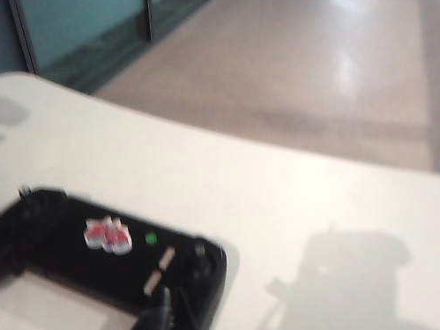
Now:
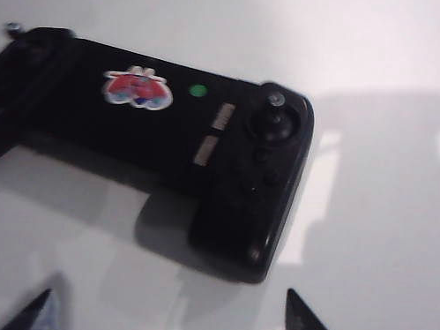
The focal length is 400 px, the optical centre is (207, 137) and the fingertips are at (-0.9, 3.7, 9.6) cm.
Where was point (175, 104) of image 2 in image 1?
[133, 248]
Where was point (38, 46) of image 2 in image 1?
[39, 202]
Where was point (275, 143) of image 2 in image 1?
[199, 280]
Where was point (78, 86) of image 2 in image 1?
[66, 232]
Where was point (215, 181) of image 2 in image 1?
[157, 307]
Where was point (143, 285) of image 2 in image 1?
out of view
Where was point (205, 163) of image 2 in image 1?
[151, 293]
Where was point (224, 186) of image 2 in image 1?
[162, 309]
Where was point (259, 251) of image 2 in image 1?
out of view
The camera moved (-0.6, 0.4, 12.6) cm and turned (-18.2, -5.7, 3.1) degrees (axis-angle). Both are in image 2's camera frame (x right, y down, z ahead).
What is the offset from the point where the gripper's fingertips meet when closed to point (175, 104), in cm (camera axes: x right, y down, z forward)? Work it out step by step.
In image 1: (133, 248)
Lens distortion: small
With the camera's turn undone = (133, 248) rotated by (18.2, 5.7, -3.1) degrees = (178, 120)
Parallax in y = 120 - 104 = 16 px
Pixels from centre = 120 - 137 = -17 px
Depth = (focal length * move down - pixels from centre * move ahead) / parallax = (400 * 0.4 - (-17) * 12.6) / 16 = (160 - (-214.2)) / 16 = 374.2 / 16 = 23.4 cm
Right of the camera = (x - centre x) * depth / focal length = (175 - 207) * 23.4 / 400 = -1.9 cm
Down from the camera = (y - centre y) * depth / focal length = (104 - 137) * 23.4 / 400 = -1.9 cm
From the fingertips = (right, down, depth) - fingertips = (-1.9, -1.9, 23.4) - (-0.9, 3.7, 9.6) = (-1.0, -5.6, 13.8) cm
Would the fingertips close on that exact spot? no
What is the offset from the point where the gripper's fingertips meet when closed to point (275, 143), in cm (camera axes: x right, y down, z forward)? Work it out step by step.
In image 1: (199, 280)
Lens distortion: small
With the camera's turn undone = (199, 280) rotated by (18.2, 5.7, -3.1) degrees = (242, 147)
Parallax in x = 242 - 275 = -33 px
Pixels from centre = 242 - 207 = 35 px
Depth = (focal length * move right - pixels from centre * move ahead) / parallax = (400 * (-0.6) - 35 * 12.6) / (-33) = (-240 - 441) / (-33) = -681 / (-33) = 20.6 cm
Right of the camera = (x - centre x) * depth / focal length = (275 - 207) * 20.6 / 400 = 3.5 cm
Down from the camera = (y - centre y) * depth / focal length = (143 - 137) * 20.6 / 400 = 0.3 cm
From the fingertips = (right, down, depth) - fingertips = (3.5, 0.3, 20.6) - (-0.9, 3.7, 9.6) = (4.4, -3.4, 11.0) cm
Would the fingertips close on that exact spot? no
